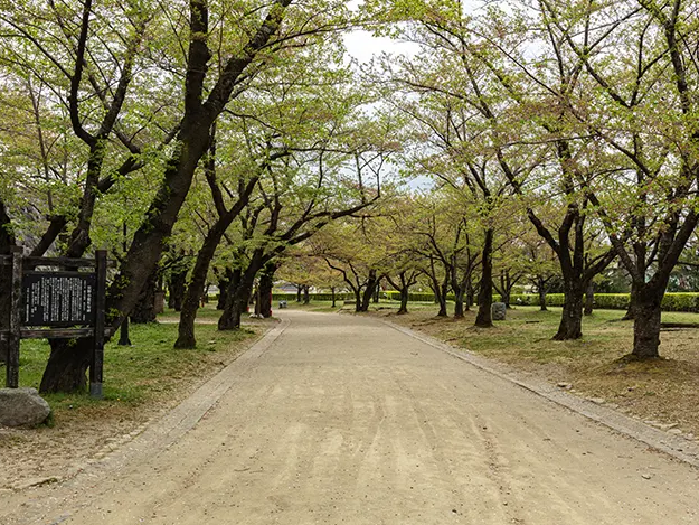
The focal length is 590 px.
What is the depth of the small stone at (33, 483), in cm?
431.8
